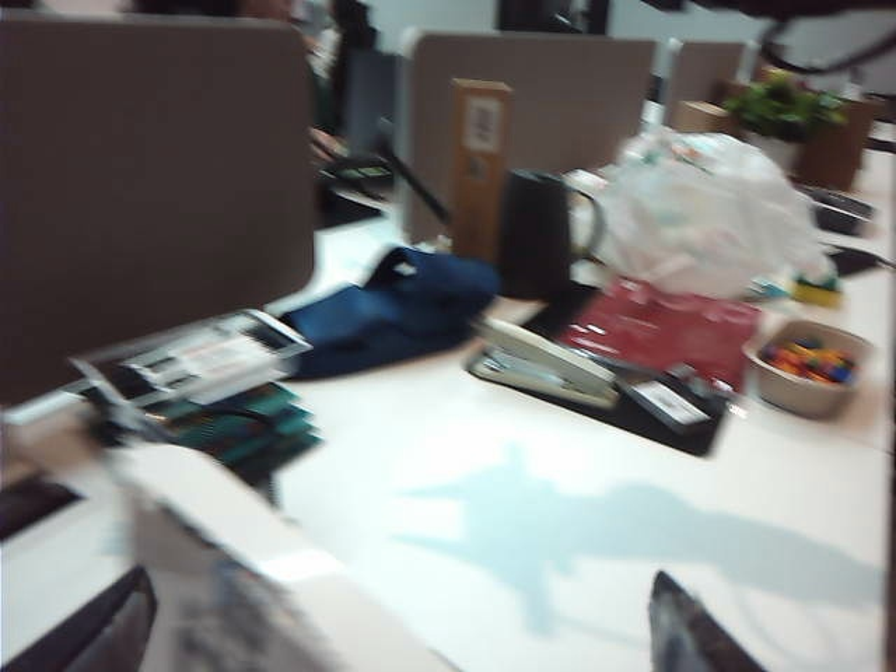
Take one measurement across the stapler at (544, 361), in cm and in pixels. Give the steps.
Physical size ≈ 5.8 cm
Endpoints: (536, 391), (551, 341)
Size in pixels = √((551 − 536)² + (391 − 341)²) = 52 px
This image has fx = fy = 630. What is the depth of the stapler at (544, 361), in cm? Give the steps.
Depth = focal length × physical size ÷ size in pixels = 630 × 5.8 ÷ 52 = 70.3 cm
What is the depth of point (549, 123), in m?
1.236
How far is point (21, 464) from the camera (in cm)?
55.3
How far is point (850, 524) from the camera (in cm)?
55.8
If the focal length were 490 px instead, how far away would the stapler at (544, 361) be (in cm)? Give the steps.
Depth = focal length × physical size ÷ size in pixels = 490 × 5.8 ÷ 52 = 54.7 cm
